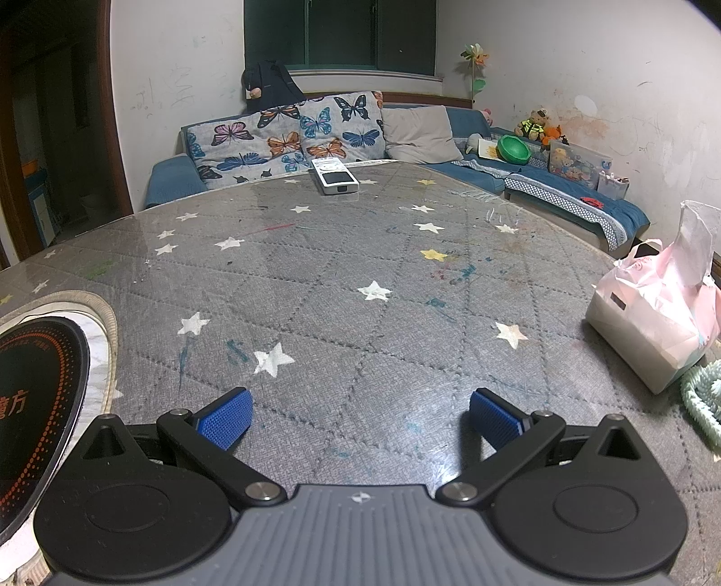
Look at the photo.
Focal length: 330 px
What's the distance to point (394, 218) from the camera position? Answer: around 33.7 centimeters
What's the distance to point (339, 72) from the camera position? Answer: around 226.6 centimeters
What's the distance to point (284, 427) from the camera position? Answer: around 14.2 centimeters
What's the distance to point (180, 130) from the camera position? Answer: around 153.4 centimeters
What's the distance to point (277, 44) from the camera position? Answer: around 208.3 centimeters
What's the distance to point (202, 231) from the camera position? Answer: around 32.1 centimeters
